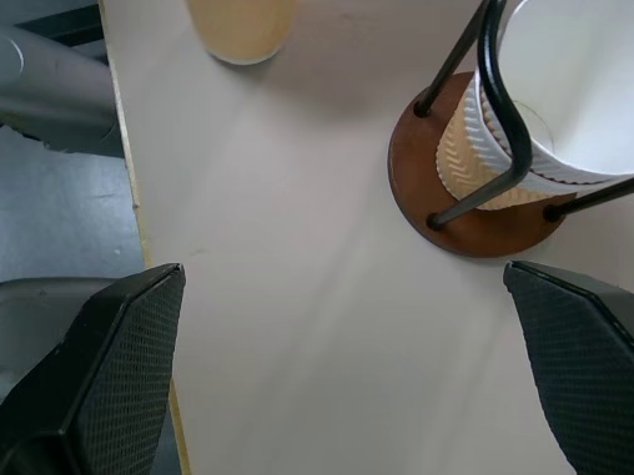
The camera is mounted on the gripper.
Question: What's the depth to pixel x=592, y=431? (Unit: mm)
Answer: 77 mm

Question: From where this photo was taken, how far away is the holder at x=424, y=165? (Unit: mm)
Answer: 273 mm

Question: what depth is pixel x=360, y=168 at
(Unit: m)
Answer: 0.278 m

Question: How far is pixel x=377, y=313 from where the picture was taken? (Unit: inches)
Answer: 10.6 in

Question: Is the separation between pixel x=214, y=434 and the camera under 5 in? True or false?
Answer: False

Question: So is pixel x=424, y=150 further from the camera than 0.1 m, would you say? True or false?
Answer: True

